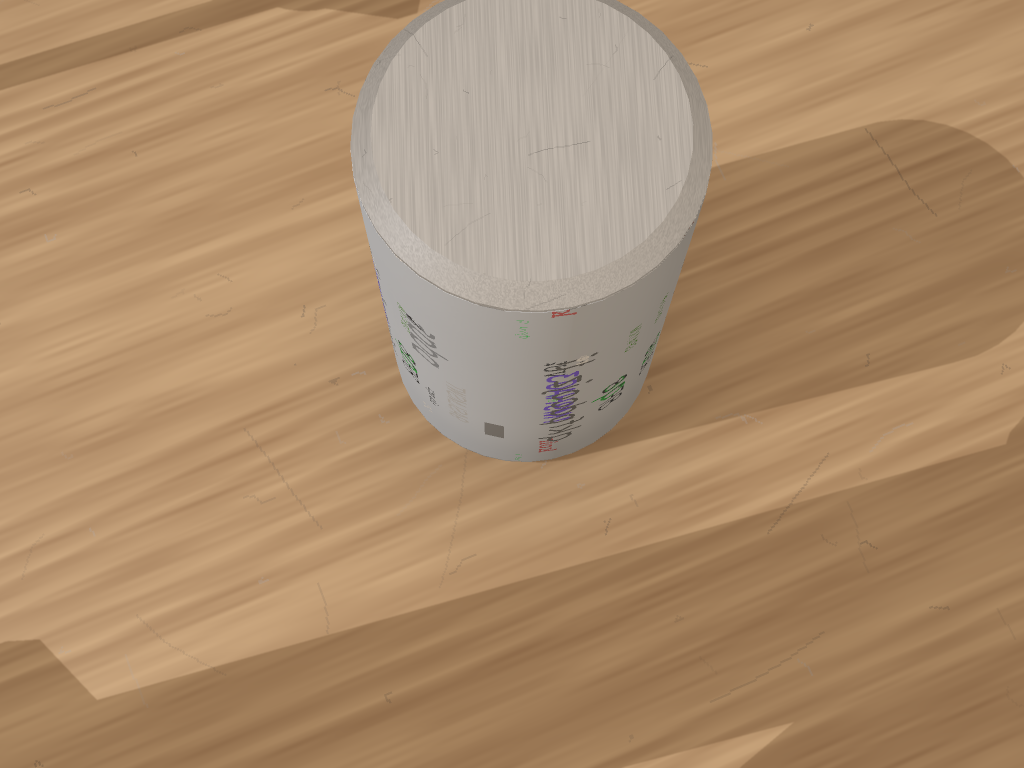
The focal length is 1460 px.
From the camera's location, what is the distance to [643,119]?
26.3 cm

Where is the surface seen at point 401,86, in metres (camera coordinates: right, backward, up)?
(-0.020, -0.264, 0.054)

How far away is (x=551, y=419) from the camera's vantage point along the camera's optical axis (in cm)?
32.8

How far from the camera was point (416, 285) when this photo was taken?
0.871ft

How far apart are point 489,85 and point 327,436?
0.134 m

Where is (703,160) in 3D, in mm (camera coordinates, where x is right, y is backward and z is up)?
(34, -263, 40)

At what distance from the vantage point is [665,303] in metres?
0.299

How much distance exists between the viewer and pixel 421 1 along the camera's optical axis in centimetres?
40.7

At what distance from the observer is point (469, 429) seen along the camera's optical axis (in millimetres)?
346

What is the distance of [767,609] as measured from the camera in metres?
0.360

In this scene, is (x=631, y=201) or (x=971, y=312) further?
(x=971, y=312)

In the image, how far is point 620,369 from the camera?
313 mm

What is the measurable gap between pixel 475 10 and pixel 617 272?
0.057 m

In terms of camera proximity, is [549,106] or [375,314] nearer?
[549,106]

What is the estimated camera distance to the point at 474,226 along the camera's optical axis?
0.842 ft

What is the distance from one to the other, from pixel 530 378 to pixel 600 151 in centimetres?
5.5

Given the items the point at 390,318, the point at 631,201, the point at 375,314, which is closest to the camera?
the point at 631,201

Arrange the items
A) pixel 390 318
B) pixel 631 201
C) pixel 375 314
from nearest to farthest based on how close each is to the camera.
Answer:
1. pixel 631 201
2. pixel 390 318
3. pixel 375 314

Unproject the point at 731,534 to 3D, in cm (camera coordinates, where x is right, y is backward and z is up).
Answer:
(5.5, -36.5, -3.8)

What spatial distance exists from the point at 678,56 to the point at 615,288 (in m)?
0.047

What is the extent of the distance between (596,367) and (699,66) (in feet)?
0.450

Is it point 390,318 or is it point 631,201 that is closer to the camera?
point 631,201

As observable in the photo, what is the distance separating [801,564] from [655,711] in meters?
0.052
